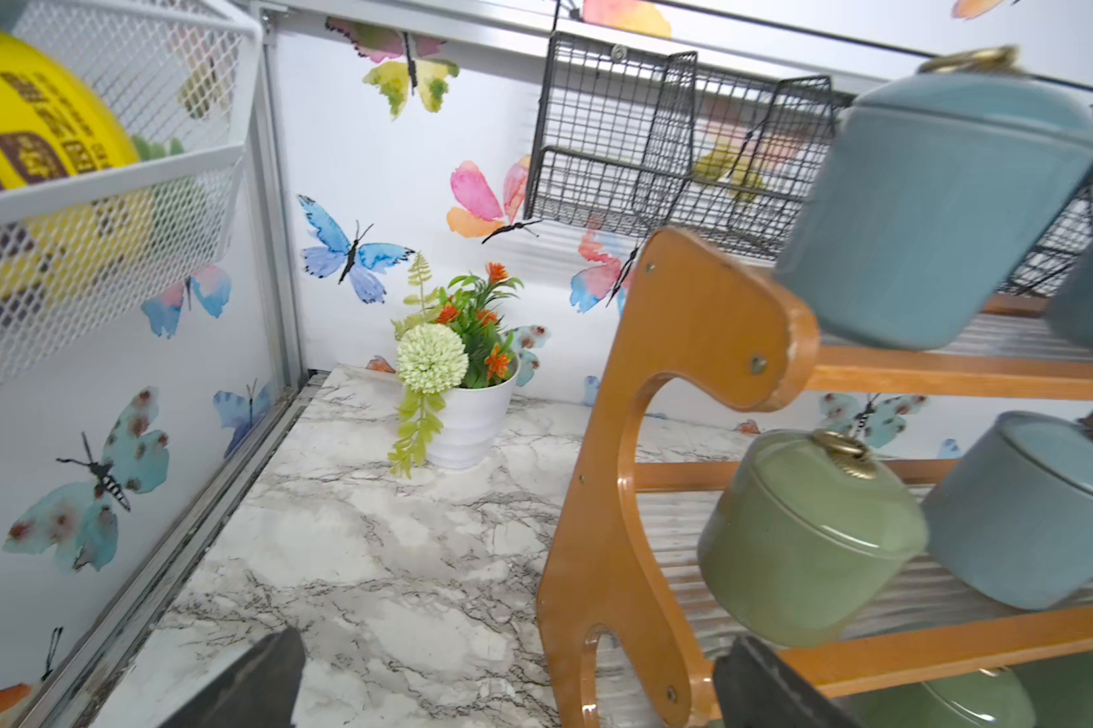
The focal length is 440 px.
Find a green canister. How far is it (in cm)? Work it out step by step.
Pixel: (817, 529)
Endpoints: (726, 609), (874, 459)
Apparent size = √((874 - 726)² + (609 - 459)²) = 211 px
Actual size ≈ 9.4 cm
Distance from the camera = focal length · actual size / apparent size = 440 · 9.4 / 211 = 19.6 cm
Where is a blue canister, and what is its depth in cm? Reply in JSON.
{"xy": [961, 157], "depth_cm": 14.4}
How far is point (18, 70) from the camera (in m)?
0.128
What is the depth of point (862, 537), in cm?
17.9
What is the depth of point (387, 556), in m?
0.398
